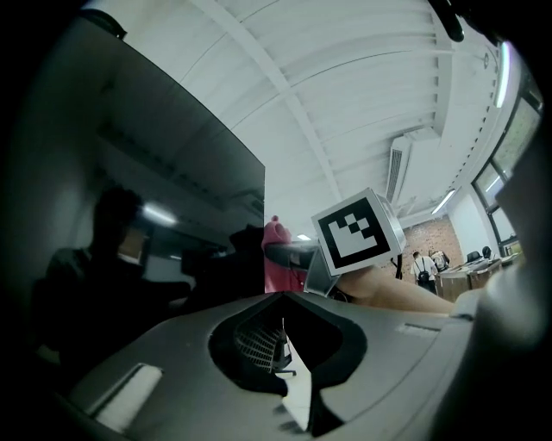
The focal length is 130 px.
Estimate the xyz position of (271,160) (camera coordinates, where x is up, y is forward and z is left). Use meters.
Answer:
(0.840, 1.693, 0.098)

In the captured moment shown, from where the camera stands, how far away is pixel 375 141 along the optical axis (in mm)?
1325

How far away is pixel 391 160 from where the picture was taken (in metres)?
1.304

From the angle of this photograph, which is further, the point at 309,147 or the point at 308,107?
the point at 309,147

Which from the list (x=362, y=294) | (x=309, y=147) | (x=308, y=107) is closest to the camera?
(x=362, y=294)

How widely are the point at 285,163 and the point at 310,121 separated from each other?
648mm

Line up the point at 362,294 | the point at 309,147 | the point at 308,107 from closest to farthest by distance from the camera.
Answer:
1. the point at 362,294
2. the point at 308,107
3. the point at 309,147

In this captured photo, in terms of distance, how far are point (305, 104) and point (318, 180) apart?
1.199 metres

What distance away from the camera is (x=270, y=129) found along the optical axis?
1.293m

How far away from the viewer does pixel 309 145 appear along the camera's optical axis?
148.9 centimetres

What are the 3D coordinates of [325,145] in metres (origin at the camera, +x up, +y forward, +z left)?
(0.974, 1.464, -0.601)

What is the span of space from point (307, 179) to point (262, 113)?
121.0 centimetres

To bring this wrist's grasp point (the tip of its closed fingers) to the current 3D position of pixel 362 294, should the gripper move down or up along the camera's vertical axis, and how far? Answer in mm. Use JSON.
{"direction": "down", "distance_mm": 26}

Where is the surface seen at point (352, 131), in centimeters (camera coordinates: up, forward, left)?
(108.9, 125.7, -89.1)

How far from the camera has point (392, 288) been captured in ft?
0.331

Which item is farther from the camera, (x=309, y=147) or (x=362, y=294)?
(x=309, y=147)

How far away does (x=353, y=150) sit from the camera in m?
1.496

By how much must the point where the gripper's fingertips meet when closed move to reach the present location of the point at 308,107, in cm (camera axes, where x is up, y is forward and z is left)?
(122.7, 95.1, -29.9)

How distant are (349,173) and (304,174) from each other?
2.460 ft

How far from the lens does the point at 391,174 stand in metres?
1.503

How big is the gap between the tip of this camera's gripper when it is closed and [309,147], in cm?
176.5

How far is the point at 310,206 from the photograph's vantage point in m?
2.758

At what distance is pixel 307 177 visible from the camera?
2004 mm

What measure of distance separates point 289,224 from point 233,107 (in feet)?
9.476

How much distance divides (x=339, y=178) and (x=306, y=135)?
3.299 ft
